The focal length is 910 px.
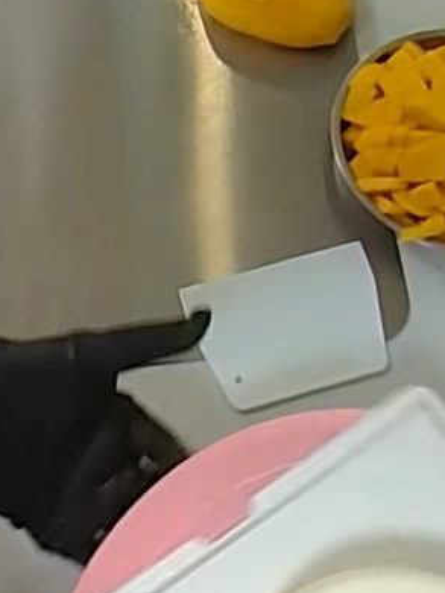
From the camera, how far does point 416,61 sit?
0.663m

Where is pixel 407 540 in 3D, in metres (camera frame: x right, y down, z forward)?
(0.082, 0.106, 0.420)

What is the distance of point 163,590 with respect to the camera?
0.425 metres

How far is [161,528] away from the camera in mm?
451

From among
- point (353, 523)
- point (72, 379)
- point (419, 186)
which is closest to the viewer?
point (353, 523)

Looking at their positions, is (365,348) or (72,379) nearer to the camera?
(72,379)

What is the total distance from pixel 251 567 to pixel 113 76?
467 millimetres

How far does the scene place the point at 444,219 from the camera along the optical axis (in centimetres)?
61.6

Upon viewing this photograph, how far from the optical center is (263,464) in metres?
0.457

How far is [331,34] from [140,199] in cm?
20.2

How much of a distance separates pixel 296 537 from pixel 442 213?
0.273m

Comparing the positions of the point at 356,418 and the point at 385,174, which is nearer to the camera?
the point at 356,418

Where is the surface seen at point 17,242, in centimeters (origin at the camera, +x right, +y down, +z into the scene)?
(-16.7, -4.5, 74.1)

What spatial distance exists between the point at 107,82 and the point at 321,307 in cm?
28.4

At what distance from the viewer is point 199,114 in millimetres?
713

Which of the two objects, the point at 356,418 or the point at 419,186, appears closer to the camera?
the point at 356,418

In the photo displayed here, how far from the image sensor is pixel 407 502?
428mm

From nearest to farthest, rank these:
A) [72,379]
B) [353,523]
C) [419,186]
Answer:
[353,523], [72,379], [419,186]

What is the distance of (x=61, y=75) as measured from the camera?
2.536 feet

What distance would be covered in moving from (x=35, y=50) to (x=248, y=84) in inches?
7.98

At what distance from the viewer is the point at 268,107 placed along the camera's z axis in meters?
0.711

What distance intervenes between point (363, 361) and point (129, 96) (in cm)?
30.2

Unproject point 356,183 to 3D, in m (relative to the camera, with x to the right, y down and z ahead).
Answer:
(0.094, -0.080, 0.633)
